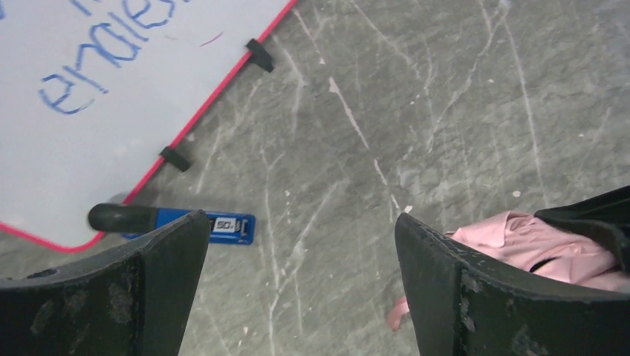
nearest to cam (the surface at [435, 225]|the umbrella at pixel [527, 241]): The umbrella at pixel [527, 241]
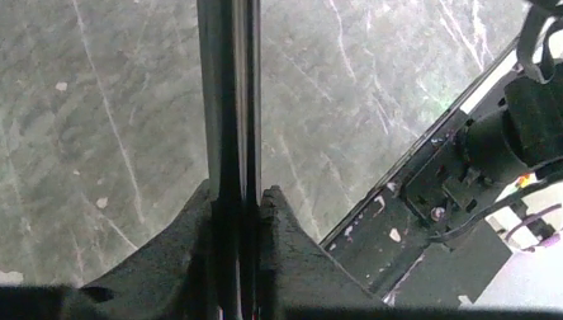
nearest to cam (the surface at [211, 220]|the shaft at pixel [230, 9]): The shaft at pixel [230, 9]
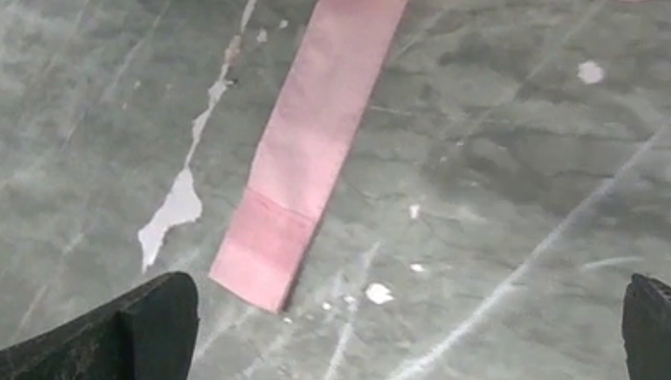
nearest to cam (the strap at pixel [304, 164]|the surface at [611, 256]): The surface at [611, 256]
